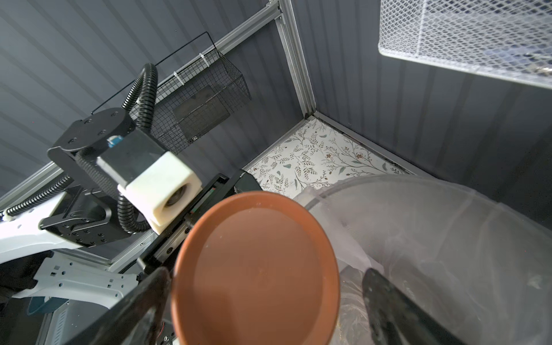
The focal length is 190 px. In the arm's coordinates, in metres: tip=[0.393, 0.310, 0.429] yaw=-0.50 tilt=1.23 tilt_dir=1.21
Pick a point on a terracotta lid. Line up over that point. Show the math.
Terracotta lid: at (256, 282)
Spot straight below the gripper: (268, 279)
Offset right in the picture ≈ -0.003 m
Offset up in the picture ≈ -0.003 m
Picture right, in the arm's axes = (cos(yaw), sin(yaw)) = (cos(-0.50), sin(-0.50)) = (0.878, -0.479)
Picture up, in the arm's axes = (-sin(yaw), cos(yaw)) = (0.479, 0.878)
Move = offset right × picture right + offset up × picture up = -0.003 × (0.878, -0.479) + (-0.003) × (0.479, 0.878) = (-0.004, -0.001) m
Goal = tip + move = (0.393, 0.310) + (-0.004, -0.001) = (0.389, 0.309) m
Distance to move = √((-0.004)² + (-0.001)²) = 0.004 m
Already lined up (within 0.02 m)? 0.004 < 0.02, so yes
